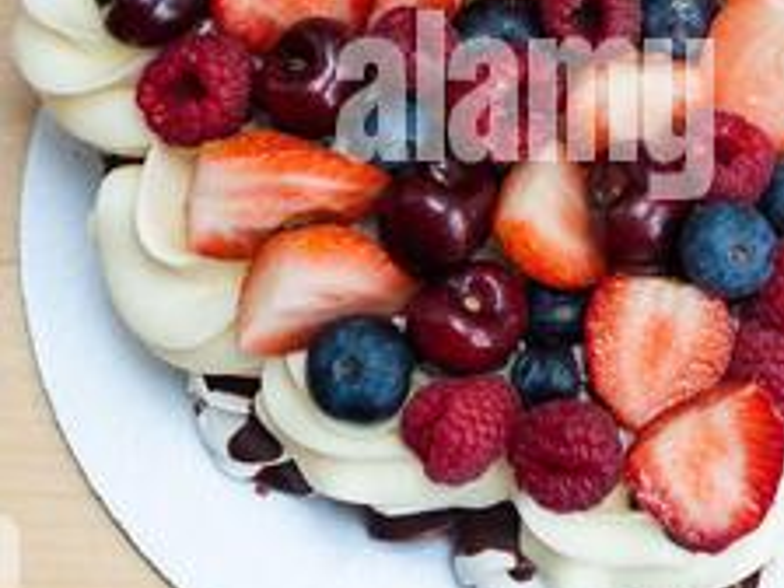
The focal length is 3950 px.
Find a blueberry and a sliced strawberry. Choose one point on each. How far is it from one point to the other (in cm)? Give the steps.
Blueberry: at (362, 369), depth ≈ 73.3 cm
Sliced strawberry: at (271, 190), depth ≈ 74.6 cm
Offset in the image plane ≈ 3.7 cm
Depth offset = 74.6 - 73.3 = 1.3 cm
Total distance = √(offset in the image plane² + depth offset²) = √(3.7² + 1.3²) = 3.9 cm
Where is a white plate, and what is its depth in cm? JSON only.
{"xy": [414, 586], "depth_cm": 77.0}
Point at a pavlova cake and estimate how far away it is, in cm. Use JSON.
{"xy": [505, 141], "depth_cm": 74.8}
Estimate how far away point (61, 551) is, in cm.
79.1
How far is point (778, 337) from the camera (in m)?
0.74
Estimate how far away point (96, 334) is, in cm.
79.7
